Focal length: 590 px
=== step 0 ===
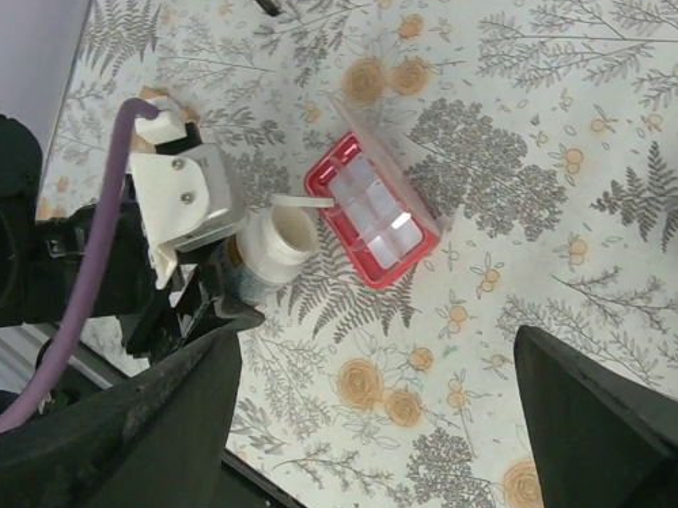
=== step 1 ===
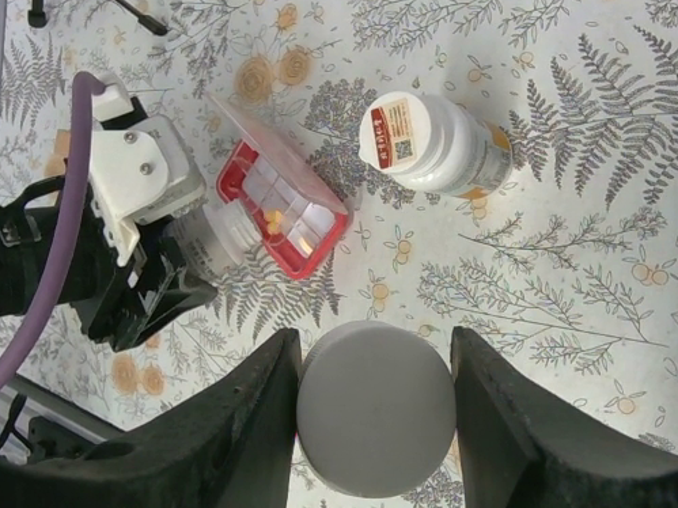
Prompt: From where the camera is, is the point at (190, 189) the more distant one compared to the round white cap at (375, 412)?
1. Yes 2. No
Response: 1

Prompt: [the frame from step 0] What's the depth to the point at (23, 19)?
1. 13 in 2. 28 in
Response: 2

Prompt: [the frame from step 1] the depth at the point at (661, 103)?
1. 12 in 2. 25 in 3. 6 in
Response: 1

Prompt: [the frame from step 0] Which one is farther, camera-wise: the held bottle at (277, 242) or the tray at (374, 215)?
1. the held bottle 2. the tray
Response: 2

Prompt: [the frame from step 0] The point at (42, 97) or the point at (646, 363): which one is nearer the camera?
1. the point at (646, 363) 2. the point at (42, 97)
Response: 1

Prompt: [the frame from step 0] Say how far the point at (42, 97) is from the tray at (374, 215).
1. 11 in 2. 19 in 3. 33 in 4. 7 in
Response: 2

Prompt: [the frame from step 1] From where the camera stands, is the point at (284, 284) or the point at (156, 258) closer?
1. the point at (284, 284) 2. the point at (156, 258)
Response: 2

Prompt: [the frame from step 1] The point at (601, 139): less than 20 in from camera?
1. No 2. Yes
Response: 2

